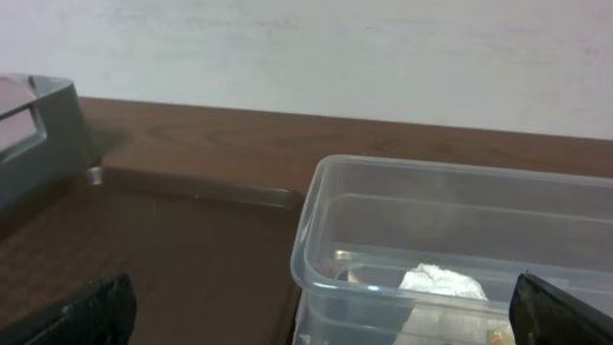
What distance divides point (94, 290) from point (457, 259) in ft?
1.004

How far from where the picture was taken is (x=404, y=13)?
0.514 m

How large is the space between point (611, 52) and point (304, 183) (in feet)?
1.463

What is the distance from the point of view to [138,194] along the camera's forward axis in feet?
1.370

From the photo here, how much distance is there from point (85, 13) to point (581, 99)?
75.5 centimetres

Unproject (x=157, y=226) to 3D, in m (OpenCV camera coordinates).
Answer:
(-0.144, 0.052, 0.372)

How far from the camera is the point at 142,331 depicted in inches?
10.69

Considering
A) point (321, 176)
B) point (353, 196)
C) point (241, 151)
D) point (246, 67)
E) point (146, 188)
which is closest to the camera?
point (321, 176)

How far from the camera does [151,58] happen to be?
24.27 inches

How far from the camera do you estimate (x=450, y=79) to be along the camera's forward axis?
54.5cm

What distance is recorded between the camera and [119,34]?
60.6 centimetres

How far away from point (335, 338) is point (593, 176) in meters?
0.427

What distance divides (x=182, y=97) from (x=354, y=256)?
0.441m

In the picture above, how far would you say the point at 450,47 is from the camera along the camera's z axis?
0.525 meters

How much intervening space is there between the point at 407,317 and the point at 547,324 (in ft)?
0.420

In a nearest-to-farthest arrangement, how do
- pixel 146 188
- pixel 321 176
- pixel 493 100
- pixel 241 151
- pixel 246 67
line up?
pixel 321 176
pixel 146 188
pixel 241 151
pixel 493 100
pixel 246 67

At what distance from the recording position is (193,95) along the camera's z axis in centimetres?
63.6

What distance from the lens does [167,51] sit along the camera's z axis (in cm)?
60.6

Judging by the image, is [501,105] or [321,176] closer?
[321,176]

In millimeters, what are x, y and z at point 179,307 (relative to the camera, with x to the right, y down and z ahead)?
(-95, 101, 289)

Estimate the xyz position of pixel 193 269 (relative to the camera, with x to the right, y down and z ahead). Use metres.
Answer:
(-0.094, 0.081, 0.324)

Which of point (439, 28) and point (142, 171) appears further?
point (439, 28)

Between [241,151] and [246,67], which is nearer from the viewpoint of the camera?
[241,151]
